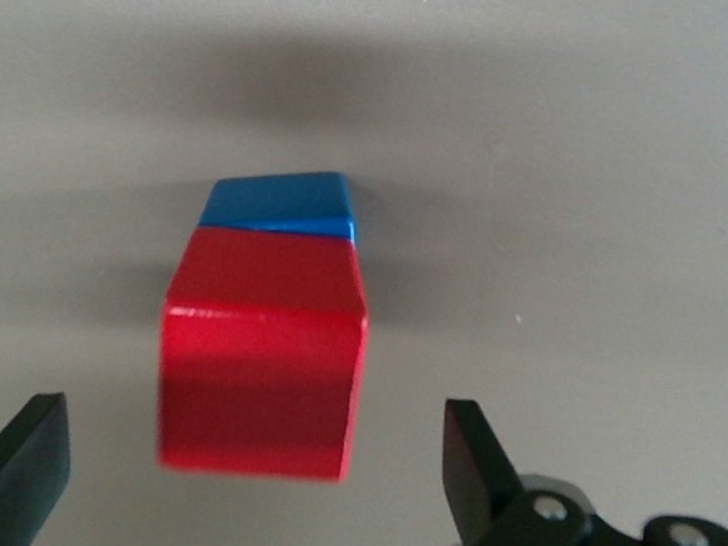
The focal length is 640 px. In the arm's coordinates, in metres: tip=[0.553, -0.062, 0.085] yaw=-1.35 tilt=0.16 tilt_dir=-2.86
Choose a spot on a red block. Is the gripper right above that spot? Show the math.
Red block: at (263, 308)
Spot straight below the gripper: (261, 412)
Error right in the image ≈ 0.002 m
Error up in the image ≈ 0.041 m
Image right, in the arm's axes = (cos(yaw), sin(yaw)) = (cos(-1.35), sin(-1.35)) = (0.219, -0.976)
Image up, in the arm's axes = (-sin(yaw), cos(yaw)) = (0.976, 0.219)
Move = error right × image right + error up × image up = 0.002 × (0.219, -0.976) + 0.041 × (0.976, 0.219) = (0.040, 0.007) m
New position = tip + move = (0.553, -0.062) + (0.040, 0.007) = (0.593, -0.055) m
Length of the move = √(0.040² + 0.007²) = 0.041 m
Lined up (within 0.02 m)? 0.041 ≥ 0.02, so no
